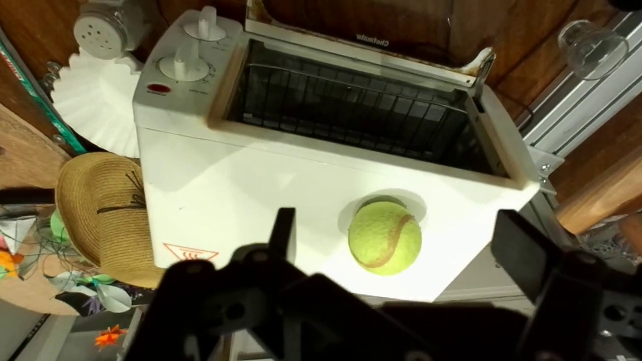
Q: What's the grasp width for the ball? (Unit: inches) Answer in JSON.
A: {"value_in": 2.5}
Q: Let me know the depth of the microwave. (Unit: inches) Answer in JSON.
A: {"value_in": 12.5}
